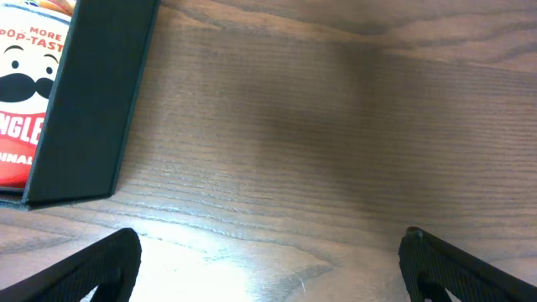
Operator: if the hand moves 21 cm straight ahead, does it still fall short of the box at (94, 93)
Robot: No
Operator: From the end effector's own viewpoint, up or down to point at the box?
Robot: Up, in the image.
Operator: I need to center on the box. Shift left or right?
Robot: Going by the photo, left.
